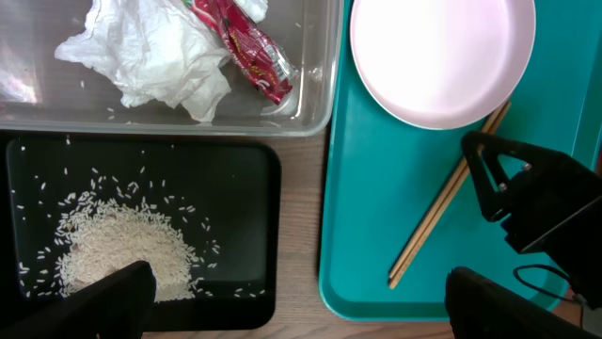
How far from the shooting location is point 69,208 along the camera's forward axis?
29.9 centimetres

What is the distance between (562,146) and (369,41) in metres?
0.256

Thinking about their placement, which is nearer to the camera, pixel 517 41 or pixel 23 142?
pixel 23 142

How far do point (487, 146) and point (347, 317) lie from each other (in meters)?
0.229

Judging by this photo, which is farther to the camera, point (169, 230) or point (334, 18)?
point (169, 230)

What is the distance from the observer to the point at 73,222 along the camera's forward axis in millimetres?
302

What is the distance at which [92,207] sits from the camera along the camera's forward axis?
0.990 ft

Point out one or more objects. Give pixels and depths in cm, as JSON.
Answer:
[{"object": "red wrapper", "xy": [244, 47], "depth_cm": 25.8}, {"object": "crumpled white napkin", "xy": [150, 61], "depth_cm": 24.0}]

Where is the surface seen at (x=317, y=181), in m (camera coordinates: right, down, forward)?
(0.016, 0.011, 0.325)

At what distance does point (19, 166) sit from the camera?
288 millimetres

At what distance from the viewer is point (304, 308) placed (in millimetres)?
350

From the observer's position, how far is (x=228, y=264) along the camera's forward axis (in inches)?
12.94

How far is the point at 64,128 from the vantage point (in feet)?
0.776

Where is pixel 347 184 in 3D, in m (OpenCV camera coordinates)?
(0.049, 0.014, 0.327)

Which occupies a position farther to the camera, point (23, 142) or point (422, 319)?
point (422, 319)

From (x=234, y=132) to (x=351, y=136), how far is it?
0.126 metres

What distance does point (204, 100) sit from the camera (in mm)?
244

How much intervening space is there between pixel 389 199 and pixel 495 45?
0.193 meters
